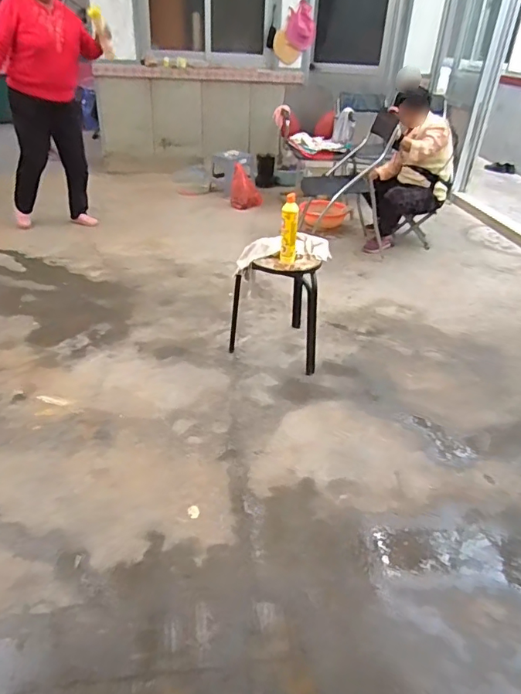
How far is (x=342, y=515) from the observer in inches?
57.56

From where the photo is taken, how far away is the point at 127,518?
1.392m

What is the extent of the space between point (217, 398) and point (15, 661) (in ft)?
3.266

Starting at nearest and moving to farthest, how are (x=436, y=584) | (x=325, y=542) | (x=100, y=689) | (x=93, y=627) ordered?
(x=100, y=689) < (x=93, y=627) < (x=436, y=584) < (x=325, y=542)

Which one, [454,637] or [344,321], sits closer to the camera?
[454,637]

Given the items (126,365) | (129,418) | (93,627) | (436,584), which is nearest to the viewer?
(93,627)

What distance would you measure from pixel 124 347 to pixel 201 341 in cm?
33.7

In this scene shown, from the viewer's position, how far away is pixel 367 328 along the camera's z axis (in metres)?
2.324

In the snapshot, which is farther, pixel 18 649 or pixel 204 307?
pixel 204 307

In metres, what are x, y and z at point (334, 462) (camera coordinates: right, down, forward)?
(0.239, 0.374, 1.595)

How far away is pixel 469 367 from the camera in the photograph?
211.3cm

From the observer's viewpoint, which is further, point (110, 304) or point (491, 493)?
point (110, 304)

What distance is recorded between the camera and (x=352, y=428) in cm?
175.3

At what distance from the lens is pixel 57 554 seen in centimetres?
128.5

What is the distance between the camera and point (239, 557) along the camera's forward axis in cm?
128.8

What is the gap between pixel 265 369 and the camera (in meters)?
2.040

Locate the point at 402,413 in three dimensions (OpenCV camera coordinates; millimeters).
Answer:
(532, 251, 1850)

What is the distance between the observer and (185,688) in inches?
40.67

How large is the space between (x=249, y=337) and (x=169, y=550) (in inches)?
42.20

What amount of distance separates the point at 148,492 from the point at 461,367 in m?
1.391

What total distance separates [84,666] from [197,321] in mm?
1537

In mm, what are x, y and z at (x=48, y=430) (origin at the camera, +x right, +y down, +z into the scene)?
(-719, 284, 1671)

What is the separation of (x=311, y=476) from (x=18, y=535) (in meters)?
0.843
